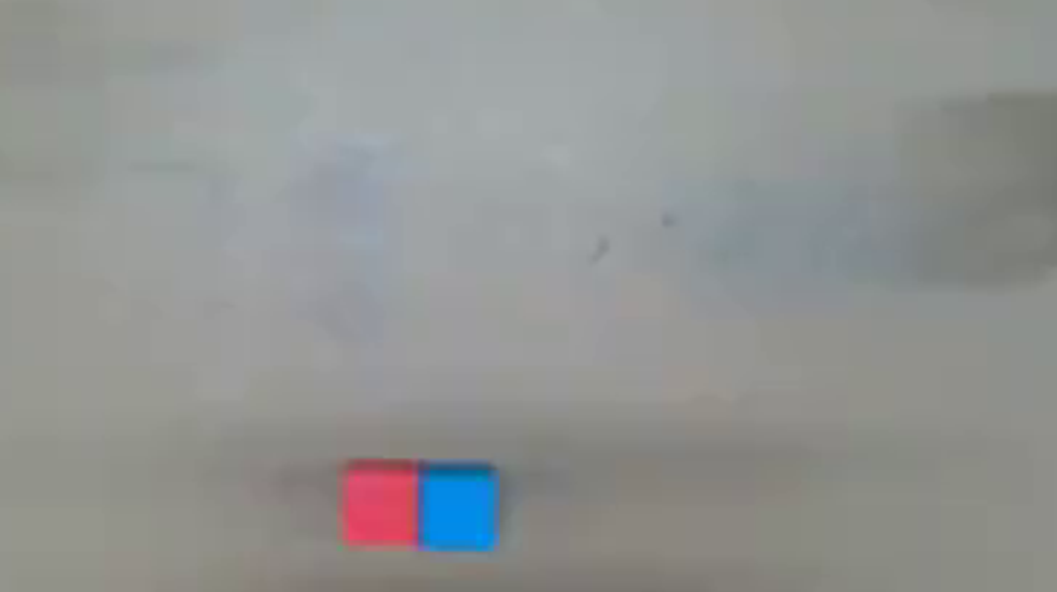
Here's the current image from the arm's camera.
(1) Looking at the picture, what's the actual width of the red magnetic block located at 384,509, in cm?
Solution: Close to 3.5 centimeters.
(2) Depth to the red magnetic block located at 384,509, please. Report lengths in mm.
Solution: Around 522 millimeters.
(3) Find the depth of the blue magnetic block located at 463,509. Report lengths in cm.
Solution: I'd say 52.2 centimeters.
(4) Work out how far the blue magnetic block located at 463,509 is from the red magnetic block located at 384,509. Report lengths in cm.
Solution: Straight line: 3.6 centimeters.
